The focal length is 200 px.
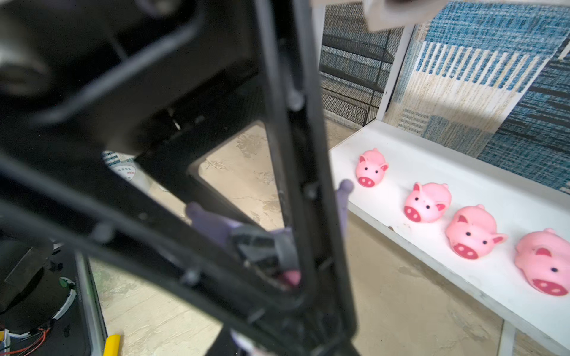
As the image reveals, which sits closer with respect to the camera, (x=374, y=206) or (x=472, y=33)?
(x=374, y=206)

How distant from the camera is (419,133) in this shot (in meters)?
0.56

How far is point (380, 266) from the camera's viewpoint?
1.105 ft

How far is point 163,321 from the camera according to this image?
11.02 inches

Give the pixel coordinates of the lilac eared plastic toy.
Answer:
(212,225)

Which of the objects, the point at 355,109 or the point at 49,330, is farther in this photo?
the point at 355,109

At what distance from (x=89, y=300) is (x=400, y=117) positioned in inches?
30.25

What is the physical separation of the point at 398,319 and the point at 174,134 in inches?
13.98

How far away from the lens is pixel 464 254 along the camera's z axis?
0.557 ft

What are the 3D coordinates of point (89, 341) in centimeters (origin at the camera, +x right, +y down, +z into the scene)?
(-25.2, 20.4, 26.2)

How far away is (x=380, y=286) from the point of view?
0.31 meters

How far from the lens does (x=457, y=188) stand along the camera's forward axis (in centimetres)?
23.6

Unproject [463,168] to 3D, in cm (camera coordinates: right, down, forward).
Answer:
(23.9, -0.8, 26.3)

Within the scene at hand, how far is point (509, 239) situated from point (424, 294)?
0.17 metres

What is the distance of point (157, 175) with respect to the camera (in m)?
0.08

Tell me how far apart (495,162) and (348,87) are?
0.41 m

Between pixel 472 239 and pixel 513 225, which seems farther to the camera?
pixel 513 225

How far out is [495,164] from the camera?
0.47m
